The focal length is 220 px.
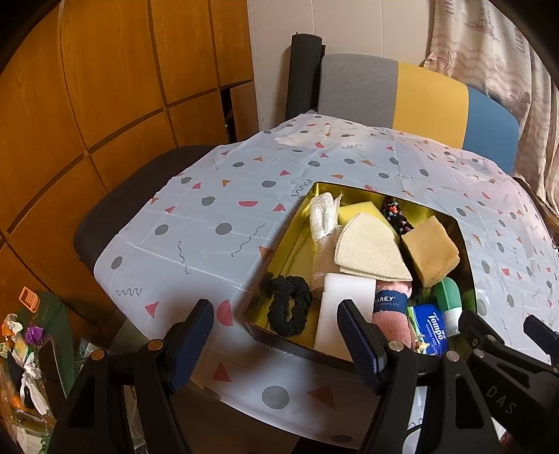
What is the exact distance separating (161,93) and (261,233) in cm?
77.9

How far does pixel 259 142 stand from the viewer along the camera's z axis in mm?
652

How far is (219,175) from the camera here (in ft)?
1.684

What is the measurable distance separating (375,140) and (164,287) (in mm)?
710

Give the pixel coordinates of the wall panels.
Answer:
(105, 87)

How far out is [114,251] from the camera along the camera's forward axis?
362 millimetres

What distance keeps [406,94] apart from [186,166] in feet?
3.247

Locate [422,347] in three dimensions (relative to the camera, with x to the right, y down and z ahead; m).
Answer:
(0.165, 0.115, 0.177)

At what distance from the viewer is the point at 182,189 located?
48.8 centimetres

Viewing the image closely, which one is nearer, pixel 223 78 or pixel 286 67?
pixel 223 78

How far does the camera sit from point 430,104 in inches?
24.95

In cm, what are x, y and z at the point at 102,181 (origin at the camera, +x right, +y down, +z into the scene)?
(-58.4, -21.2, 53.3)

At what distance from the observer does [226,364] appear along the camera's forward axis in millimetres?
221

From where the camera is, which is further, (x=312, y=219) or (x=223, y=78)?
(x=223, y=78)

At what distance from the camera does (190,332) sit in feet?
0.269

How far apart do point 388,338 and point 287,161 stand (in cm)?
47.8

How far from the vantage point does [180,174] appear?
0.544 meters

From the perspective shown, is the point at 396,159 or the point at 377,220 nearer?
the point at 377,220
